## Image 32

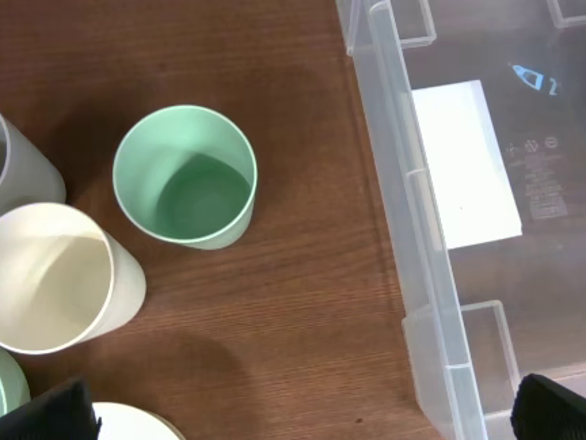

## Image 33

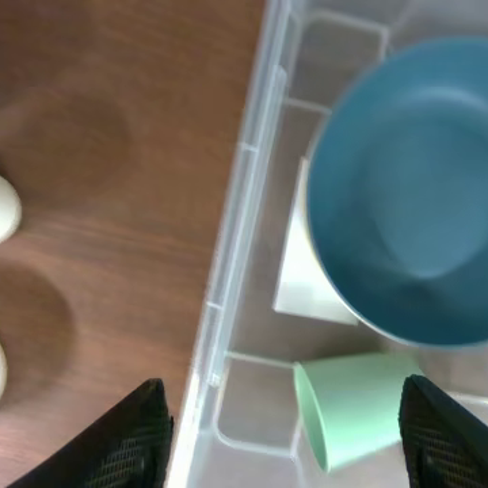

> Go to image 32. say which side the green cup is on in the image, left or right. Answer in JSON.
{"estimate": "left"}
